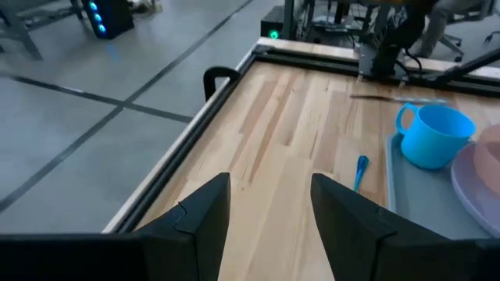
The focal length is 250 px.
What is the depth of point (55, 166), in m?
1.588
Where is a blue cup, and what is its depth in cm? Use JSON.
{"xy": [436, 136], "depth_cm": 40.6}
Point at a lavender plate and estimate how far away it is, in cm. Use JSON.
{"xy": [480, 199], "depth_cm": 41.5}
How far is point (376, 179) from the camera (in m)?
0.453
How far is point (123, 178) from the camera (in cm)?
150.3
